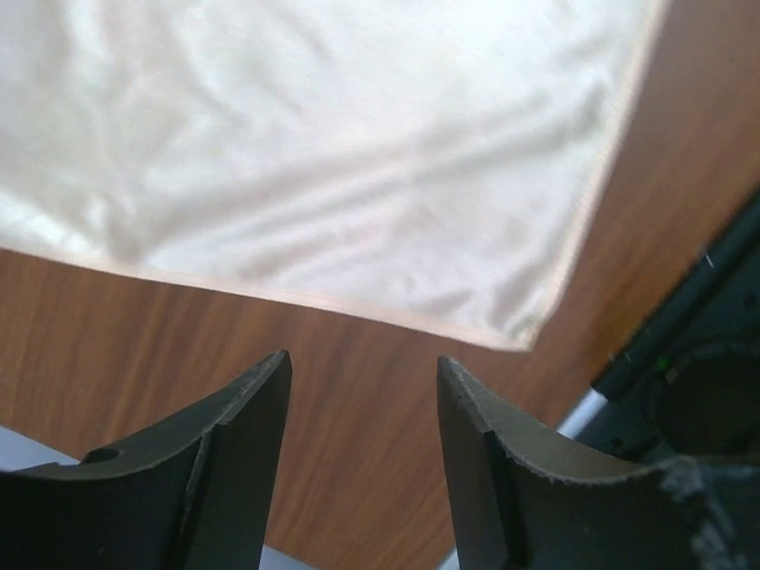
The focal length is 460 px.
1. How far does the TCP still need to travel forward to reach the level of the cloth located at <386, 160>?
11.5 cm
